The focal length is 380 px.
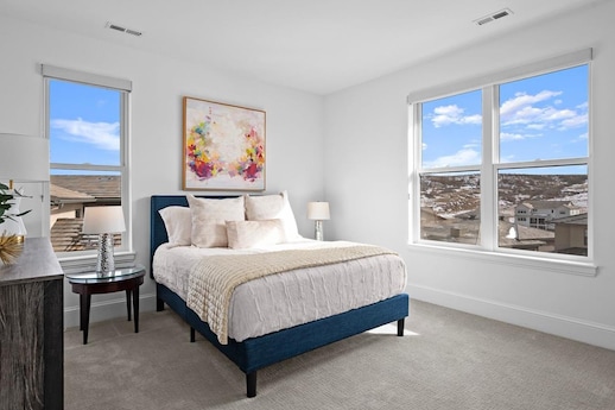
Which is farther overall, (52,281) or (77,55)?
(77,55)

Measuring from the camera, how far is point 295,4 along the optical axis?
114 inches

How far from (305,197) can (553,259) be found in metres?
3.03

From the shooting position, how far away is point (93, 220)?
10.4ft

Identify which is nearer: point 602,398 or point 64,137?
point 602,398

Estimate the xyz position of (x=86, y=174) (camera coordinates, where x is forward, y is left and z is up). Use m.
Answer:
(3.64, 2.09, 0.29)

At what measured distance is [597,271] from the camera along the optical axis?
2.85 metres

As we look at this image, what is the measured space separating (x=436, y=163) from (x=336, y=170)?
1488 mm

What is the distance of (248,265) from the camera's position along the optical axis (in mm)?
2467

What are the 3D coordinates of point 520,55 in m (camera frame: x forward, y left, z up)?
(3.27, -1.90, 1.33)

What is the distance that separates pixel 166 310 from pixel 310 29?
303 cm

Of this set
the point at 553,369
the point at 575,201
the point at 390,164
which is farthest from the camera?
the point at 390,164

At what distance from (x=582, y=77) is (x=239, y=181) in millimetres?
3507

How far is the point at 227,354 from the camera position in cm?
237

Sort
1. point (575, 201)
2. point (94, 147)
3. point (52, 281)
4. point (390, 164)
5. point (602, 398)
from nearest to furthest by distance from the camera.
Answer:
point (52, 281) < point (602, 398) < point (575, 201) < point (94, 147) < point (390, 164)

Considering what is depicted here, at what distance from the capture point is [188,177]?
13.6 ft

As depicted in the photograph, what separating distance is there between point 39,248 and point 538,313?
12.0ft

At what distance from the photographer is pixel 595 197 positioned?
113 inches

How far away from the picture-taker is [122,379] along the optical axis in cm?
245

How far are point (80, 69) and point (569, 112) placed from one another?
4319mm

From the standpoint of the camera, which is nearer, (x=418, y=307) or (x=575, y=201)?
(x=575, y=201)

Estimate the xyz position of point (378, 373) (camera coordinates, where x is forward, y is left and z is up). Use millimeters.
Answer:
(2453, -468, -1111)

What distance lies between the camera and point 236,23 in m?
3.21
